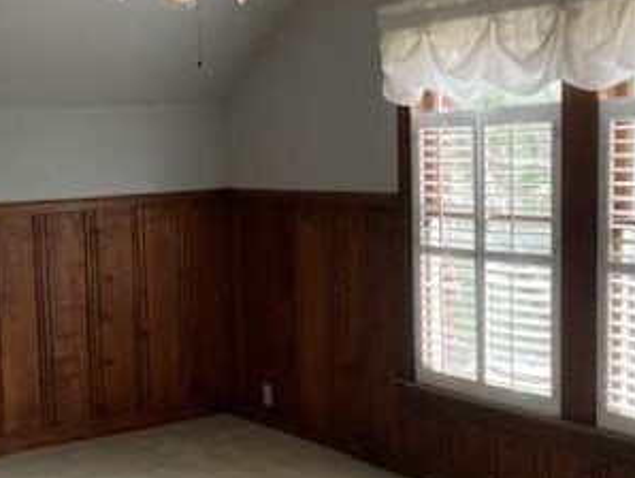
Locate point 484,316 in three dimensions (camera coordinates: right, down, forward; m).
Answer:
(0.71, 0.34, 4.67)

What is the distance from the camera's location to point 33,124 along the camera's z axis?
18.5 ft

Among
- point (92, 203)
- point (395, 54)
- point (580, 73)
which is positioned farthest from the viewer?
point (92, 203)

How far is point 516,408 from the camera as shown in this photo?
457 cm

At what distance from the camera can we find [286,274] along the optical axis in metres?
5.88

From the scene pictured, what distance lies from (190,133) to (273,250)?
0.86 metres

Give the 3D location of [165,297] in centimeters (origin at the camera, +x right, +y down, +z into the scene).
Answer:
(-88, 34, 615)

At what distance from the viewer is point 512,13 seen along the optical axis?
4319 mm

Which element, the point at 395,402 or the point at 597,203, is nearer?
the point at 597,203

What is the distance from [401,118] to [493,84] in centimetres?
67

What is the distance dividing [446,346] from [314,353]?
103 cm

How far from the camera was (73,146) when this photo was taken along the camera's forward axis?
578 centimetres

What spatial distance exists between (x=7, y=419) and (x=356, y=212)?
84.8 inches

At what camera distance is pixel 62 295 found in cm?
576

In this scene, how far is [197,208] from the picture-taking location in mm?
6232

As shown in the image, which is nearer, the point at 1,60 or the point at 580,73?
the point at 580,73

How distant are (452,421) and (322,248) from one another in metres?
1.20

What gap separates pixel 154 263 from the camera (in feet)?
20.0

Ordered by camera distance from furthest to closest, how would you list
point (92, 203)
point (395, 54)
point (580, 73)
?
1. point (92, 203)
2. point (395, 54)
3. point (580, 73)

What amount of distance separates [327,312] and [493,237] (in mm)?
1280

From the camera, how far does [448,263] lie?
4.84 m

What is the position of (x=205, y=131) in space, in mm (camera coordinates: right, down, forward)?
(-655, -627, 6263)

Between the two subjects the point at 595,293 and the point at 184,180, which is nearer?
the point at 595,293
